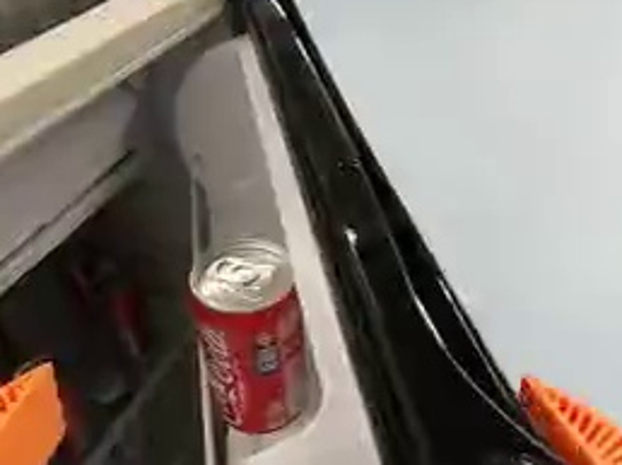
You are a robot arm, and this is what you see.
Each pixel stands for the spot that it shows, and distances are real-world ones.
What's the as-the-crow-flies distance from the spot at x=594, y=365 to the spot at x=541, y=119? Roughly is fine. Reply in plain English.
Straight line: 1042 mm.
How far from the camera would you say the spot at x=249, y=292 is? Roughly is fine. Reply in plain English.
Around 338 mm.
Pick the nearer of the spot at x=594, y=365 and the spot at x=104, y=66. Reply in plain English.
Should be the spot at x=104, y=66.
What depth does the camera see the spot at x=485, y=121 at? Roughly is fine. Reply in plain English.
The camera is 1941 mm from the spot at x=485, y=121.
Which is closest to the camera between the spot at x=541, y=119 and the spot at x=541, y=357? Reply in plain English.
The spot at x=541, y=357 is the nearer one.
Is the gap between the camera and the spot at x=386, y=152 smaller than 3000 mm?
yes
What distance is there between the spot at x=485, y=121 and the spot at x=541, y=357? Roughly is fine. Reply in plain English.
That's roughly 1010 mm.
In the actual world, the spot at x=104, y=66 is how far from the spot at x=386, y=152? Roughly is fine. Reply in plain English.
Roughly 1502 mm.
